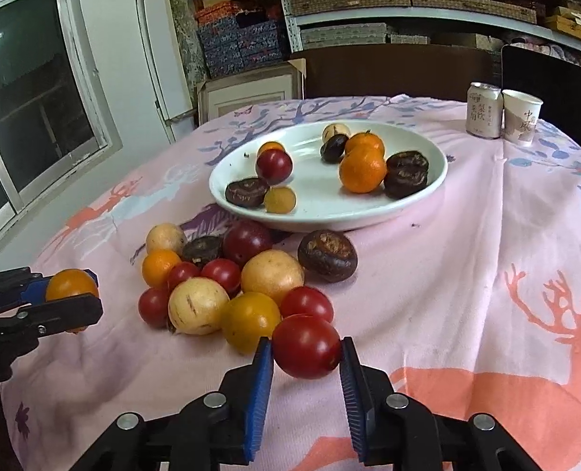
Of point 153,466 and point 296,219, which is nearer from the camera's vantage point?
point 153,466

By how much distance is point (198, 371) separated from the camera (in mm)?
164

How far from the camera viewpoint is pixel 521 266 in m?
0.173

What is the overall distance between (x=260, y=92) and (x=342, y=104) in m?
0.863

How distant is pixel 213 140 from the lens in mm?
576

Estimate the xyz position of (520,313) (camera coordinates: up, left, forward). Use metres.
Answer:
(-0.047, -0.153, 0.145)

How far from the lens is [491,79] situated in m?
0.850

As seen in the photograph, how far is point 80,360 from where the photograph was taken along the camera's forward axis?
0.183 m

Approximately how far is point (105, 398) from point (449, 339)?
0.762 ft

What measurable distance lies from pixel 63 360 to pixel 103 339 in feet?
0.163

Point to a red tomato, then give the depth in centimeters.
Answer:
(307, 344), 10.9 centimeters

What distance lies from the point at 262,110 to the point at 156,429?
0.752 metres

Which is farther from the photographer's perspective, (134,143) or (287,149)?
(134,143)

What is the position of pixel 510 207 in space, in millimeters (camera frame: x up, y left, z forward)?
(36, -219, 232)

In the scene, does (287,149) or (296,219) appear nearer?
(296,219)

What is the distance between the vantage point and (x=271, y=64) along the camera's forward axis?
1366mm

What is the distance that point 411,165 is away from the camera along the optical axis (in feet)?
0.915

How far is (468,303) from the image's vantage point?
16.0 centimetres
